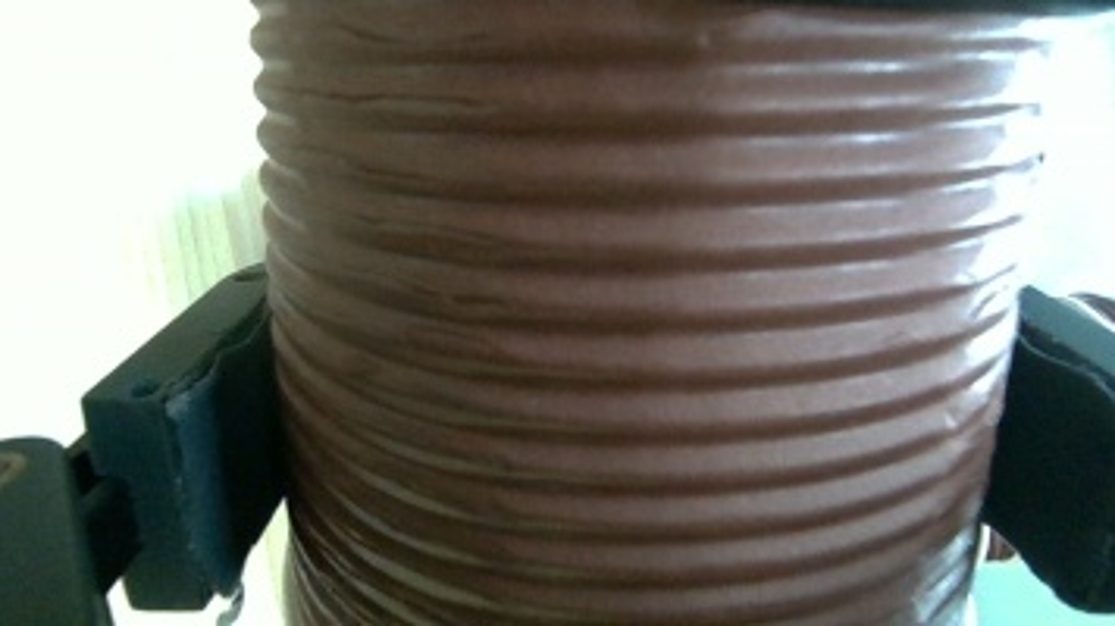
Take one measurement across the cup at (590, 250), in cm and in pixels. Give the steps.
Actual span ≈ 6.5 cm
Edges: (270, 250), (1016, 250)
Apparent span = 1016 − 270 = 746 px
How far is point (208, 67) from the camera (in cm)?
19.5
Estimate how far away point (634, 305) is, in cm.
4.6
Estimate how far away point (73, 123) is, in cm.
14.1
